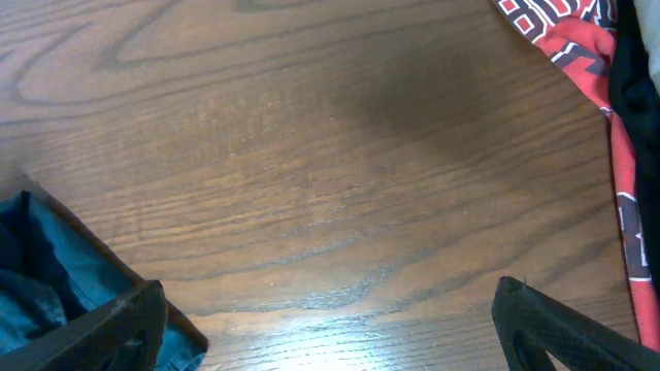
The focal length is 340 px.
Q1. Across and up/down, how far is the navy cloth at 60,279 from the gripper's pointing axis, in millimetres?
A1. The sideways and vertical offset from the gripper's axis to the navy cloth at 60,279 is 221 mm left and 114 mm down.

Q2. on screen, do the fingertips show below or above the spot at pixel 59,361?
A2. The fingertips appear above the spot at pixel 59,361 in the photo.

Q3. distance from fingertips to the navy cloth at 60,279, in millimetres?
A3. 286 mm away.

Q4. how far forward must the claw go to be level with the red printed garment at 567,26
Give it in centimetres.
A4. Approx. 14.7 cm.

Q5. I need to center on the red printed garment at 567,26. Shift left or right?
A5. I'd say right.

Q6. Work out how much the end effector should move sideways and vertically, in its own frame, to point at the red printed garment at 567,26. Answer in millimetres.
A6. Move the gripper 142 mm right and 75 mm up.

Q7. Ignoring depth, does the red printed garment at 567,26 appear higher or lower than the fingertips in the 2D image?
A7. In the 2D image, the red printed garment at 567,26 appears higher than the fingertips.

